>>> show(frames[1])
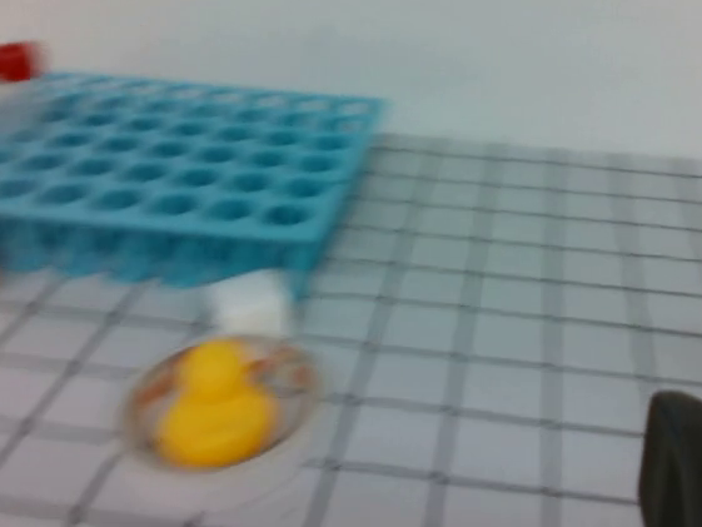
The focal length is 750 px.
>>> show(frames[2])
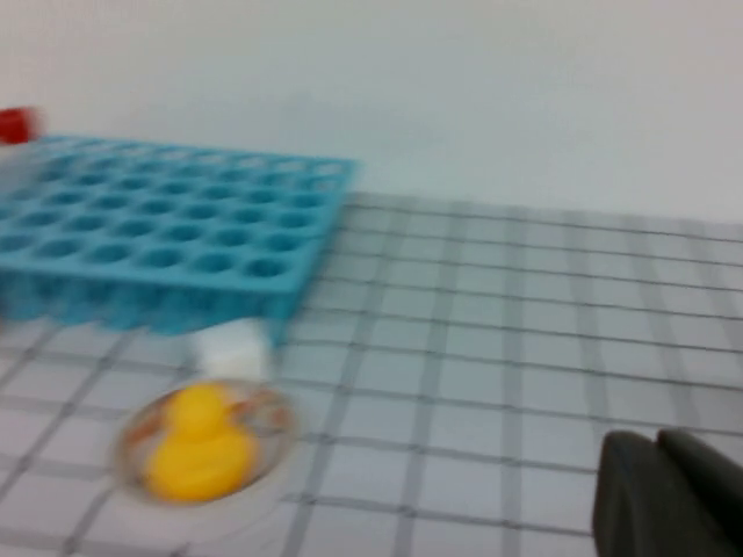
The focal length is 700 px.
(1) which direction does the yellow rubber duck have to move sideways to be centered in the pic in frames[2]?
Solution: right
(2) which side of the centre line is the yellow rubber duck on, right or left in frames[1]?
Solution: left
